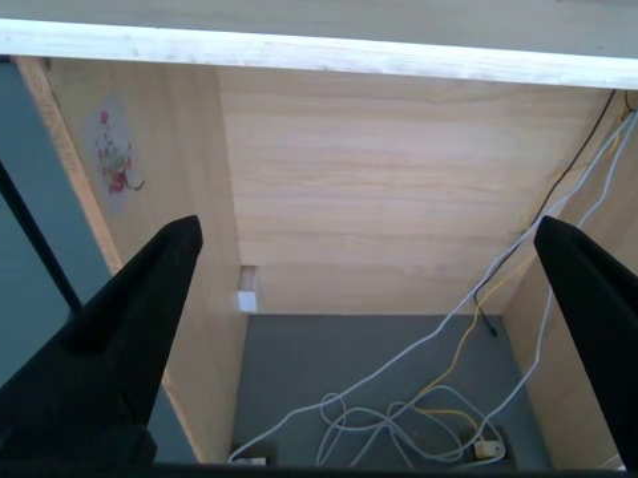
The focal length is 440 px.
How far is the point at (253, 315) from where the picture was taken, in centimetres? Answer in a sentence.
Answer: Along the camera's viewing axis, the point at (253, 315) is 120.8 centimetres out.
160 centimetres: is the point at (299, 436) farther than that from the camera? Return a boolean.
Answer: false
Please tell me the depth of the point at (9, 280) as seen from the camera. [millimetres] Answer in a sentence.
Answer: The camera sees the point at (9, 280) at a depth of 1256 millimetres.
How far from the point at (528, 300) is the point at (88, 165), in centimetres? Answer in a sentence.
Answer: In the real scene, the point at (88, 165) and the point at (528, 300) are separated by 105.4 centimetres, point to point.
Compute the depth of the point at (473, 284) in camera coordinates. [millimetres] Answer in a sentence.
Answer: The depth of the point at (473, 284) is 1144 millimetres.
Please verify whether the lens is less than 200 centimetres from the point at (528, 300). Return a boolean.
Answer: true
